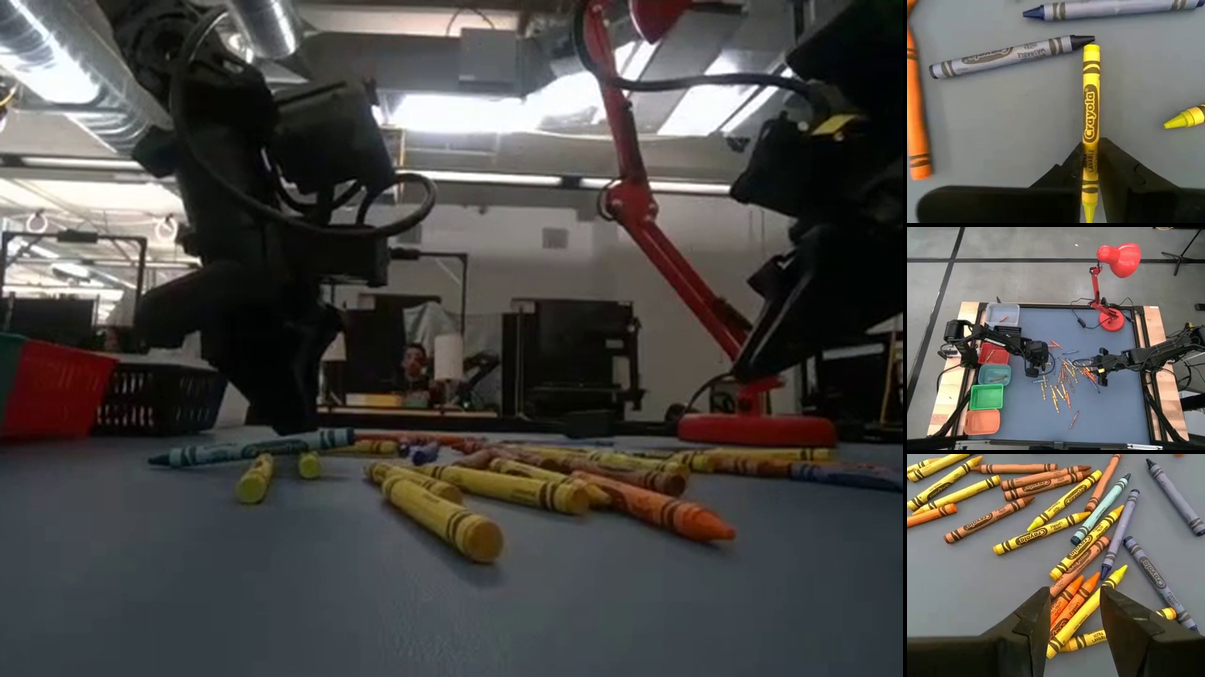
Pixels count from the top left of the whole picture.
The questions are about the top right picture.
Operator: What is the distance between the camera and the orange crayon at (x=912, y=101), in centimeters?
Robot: It's about 10.9 cm away.
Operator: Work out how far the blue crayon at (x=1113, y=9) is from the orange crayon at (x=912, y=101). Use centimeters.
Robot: About 11.4 cm, straight-line.
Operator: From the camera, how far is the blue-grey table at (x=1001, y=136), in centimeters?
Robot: The blue-grey table at (x=1001, y=136) sits about 10.7 cm away.
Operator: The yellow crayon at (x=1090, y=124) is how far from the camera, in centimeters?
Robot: It's 9.2 cm away.
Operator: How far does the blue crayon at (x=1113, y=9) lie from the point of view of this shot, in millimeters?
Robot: Somewhere near 97 mm.
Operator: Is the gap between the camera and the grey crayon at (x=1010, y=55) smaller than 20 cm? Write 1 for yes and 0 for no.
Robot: 1
